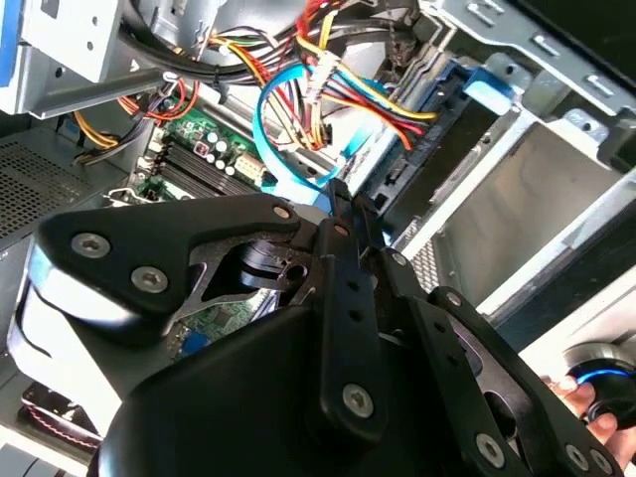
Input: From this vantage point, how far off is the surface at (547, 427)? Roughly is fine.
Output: The depth is 8 cm.
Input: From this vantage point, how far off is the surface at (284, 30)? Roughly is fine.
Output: The depth is 28 cm.
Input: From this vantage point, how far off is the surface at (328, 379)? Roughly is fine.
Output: The depth is 7 cm.
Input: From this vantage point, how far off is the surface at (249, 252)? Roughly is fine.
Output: The depth is 11 cm.
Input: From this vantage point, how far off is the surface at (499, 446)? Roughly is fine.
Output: The depth is 7 cm.
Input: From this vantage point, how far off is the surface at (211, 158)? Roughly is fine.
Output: The depth is 31 cm.
